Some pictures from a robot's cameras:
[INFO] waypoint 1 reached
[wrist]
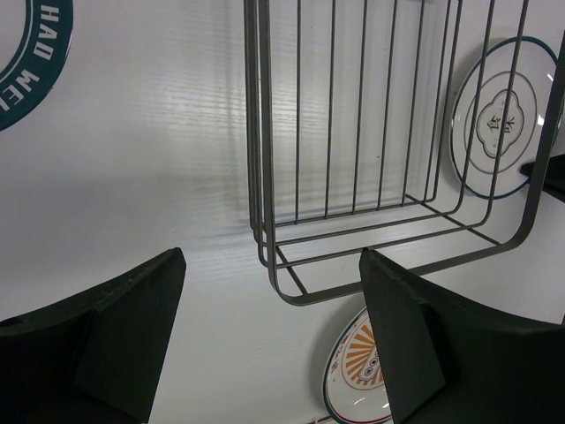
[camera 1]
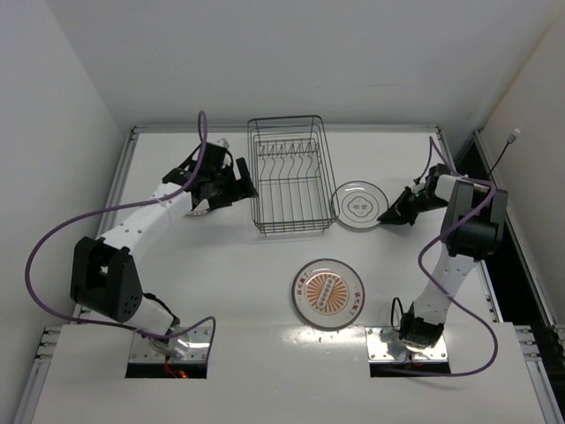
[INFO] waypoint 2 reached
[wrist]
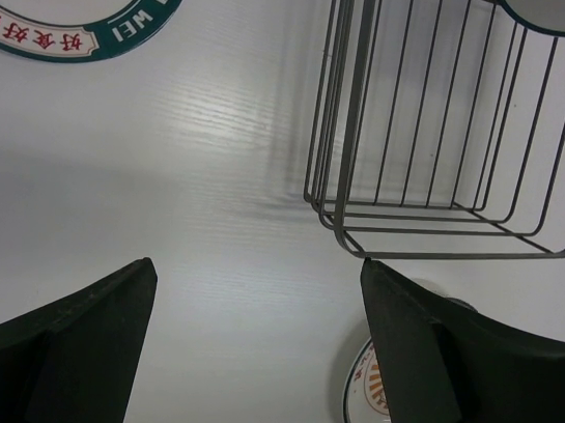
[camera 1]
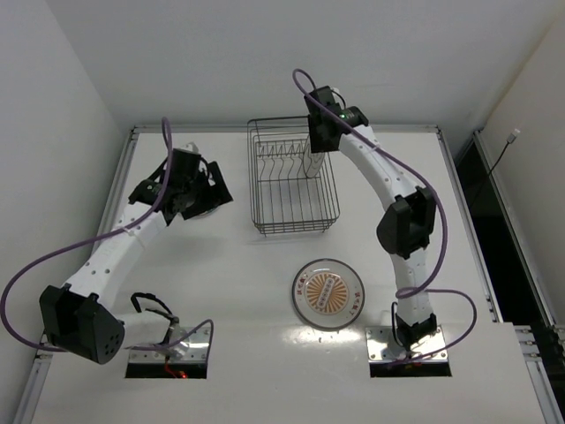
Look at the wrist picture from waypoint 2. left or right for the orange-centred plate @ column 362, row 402 right
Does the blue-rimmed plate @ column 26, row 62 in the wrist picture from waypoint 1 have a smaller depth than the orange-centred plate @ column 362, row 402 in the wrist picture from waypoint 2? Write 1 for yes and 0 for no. 1
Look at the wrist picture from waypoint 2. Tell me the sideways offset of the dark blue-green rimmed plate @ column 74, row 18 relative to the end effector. left 12.4 cm
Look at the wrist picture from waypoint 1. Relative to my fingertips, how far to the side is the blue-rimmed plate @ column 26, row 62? left 14.9 cm
